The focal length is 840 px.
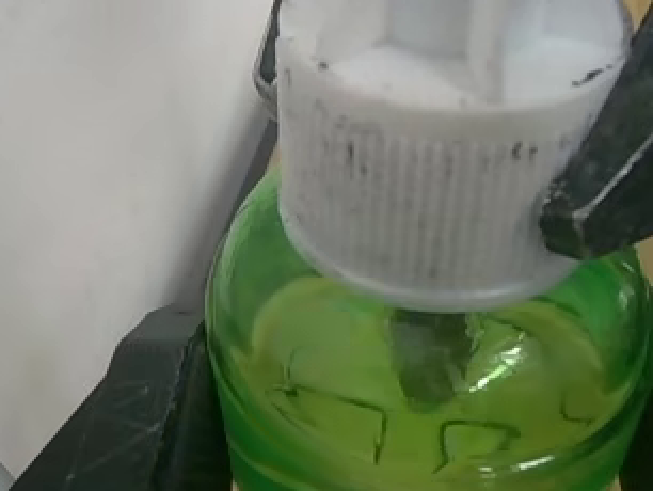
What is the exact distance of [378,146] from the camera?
0.181 feet

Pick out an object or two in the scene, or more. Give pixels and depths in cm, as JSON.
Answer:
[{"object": "cap", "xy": [444, 191], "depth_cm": 5.6}]

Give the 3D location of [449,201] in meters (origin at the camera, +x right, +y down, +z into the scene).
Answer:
(0.008, -0.003, 0.056)

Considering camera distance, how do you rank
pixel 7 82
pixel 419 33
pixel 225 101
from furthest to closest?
pixel 225 101
pixel 7 82
pixel 419 33

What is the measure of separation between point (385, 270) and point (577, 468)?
27mm

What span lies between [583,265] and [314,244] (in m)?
0.02

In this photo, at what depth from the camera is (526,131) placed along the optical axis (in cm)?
5.4

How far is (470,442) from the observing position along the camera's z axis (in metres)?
0.07

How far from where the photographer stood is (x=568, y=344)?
69 millimetres

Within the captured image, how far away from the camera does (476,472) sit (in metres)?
0.07

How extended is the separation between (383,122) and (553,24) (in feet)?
0.04

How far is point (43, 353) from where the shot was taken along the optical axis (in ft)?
0.77

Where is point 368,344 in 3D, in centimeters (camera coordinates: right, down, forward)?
(0.3, 0.8, 6.8)

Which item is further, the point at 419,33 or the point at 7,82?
the point at 7,82

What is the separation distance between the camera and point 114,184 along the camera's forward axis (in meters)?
0.26

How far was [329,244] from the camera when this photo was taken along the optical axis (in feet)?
0.21

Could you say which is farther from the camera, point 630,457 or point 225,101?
point 225,101

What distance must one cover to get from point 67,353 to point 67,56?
0.283 ft
